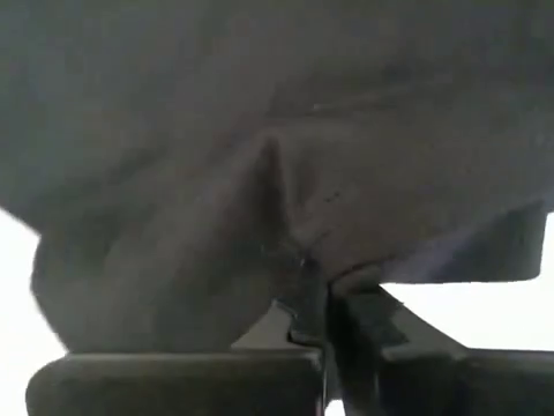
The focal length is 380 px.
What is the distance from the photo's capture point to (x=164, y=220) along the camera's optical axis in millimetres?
151

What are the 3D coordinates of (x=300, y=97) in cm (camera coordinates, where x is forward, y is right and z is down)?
(13.5, 0.9, -4.0)

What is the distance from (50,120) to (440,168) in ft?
0.503

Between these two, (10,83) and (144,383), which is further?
(10,83)

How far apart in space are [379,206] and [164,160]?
8.8 centimetres

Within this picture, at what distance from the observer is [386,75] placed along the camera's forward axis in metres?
0.130

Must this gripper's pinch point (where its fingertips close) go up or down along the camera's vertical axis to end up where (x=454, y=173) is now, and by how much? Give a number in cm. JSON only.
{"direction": "up", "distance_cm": 3.0}

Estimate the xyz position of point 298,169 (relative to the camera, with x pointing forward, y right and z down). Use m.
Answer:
(0.127, 0.007, -0.013)

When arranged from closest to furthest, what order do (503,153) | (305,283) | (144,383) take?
(144,383) → (305,283) → (503,153)

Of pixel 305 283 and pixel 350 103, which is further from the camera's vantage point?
pixel 350 103

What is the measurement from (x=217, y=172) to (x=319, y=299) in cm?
8.0

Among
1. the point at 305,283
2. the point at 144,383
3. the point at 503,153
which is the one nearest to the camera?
the point at 144,383

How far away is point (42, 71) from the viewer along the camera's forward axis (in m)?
0.149

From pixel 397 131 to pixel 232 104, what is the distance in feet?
0.199

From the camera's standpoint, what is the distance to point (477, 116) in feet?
0.397

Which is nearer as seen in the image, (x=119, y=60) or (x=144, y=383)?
(x=144, y=383)

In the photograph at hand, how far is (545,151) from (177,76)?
132 millimetres

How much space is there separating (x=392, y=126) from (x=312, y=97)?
0.031 meters

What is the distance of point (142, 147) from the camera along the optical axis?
15.4 cm

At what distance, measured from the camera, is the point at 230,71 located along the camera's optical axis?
13.8cm

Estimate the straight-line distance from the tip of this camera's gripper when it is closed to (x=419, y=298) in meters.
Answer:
0.083

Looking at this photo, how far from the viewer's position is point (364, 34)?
127 millimetres

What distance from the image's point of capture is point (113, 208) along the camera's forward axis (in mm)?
162

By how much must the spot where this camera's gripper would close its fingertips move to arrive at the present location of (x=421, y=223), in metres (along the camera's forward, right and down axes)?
(0.011, 0.033, -0.014)

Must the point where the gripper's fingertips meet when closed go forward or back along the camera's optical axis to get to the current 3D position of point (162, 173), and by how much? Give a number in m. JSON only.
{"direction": "forward", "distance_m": 0.045}

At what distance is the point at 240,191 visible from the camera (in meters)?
0.136

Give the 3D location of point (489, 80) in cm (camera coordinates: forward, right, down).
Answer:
(12.4, 7.2, -4.3)
